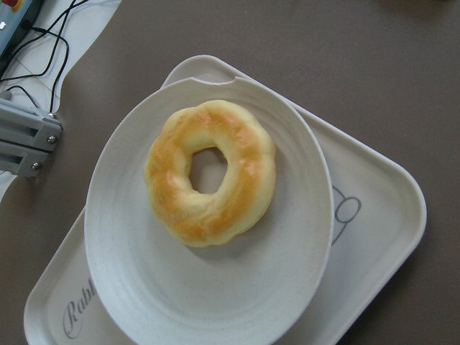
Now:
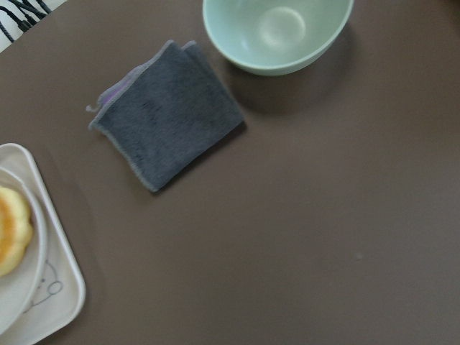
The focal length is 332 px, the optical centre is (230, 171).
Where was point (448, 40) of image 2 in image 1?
out of view
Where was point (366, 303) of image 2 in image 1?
out of view
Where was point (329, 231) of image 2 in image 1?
out of view
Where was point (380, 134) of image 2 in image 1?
out of view
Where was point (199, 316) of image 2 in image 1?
out of view
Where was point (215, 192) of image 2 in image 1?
out of view
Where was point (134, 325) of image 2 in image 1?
out of view
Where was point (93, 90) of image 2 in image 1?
out of view
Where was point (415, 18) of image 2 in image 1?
out of view
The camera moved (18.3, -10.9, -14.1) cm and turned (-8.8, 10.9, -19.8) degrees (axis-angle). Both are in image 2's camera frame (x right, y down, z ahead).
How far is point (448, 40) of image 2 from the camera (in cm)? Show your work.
Match in image 1: out of view, so can't triangulate
Estimated depth ≈ 31.0 cm
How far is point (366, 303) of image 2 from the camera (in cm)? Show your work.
Match in image 1: out of view, so can't triangulate
Estimated depth ≈ 29.5 cm
